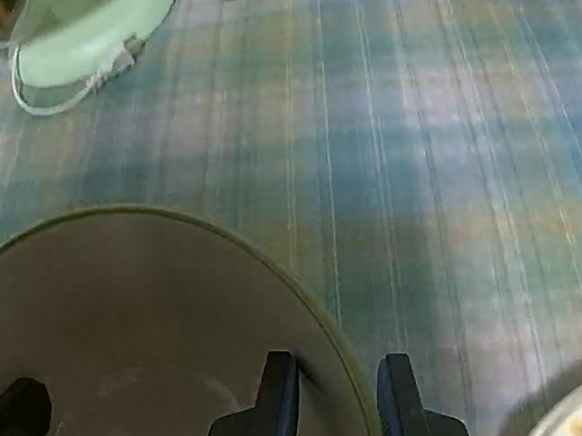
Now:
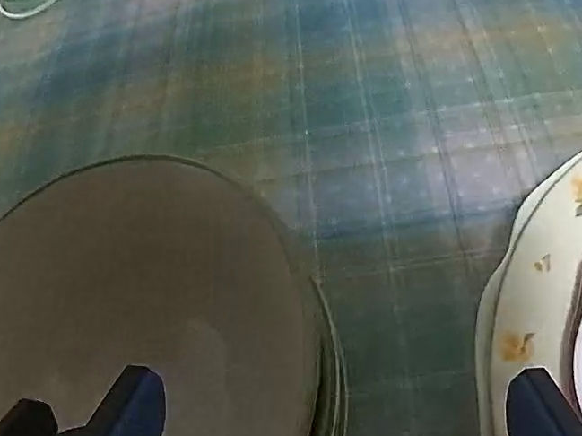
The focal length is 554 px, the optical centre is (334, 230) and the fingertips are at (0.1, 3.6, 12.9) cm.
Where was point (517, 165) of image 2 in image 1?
[527, 368]
